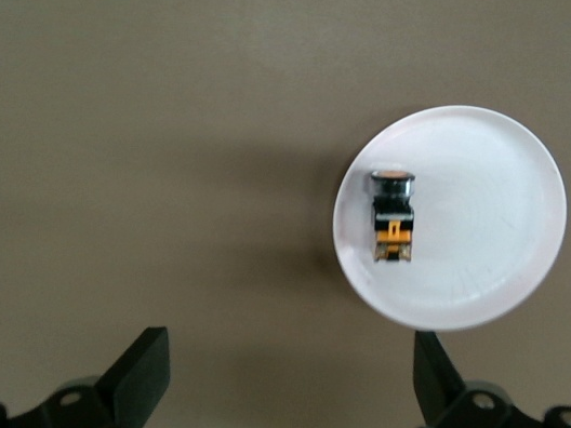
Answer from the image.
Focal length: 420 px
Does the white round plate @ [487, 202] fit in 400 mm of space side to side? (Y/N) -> Y.
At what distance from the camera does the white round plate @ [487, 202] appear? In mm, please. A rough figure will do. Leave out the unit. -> 340
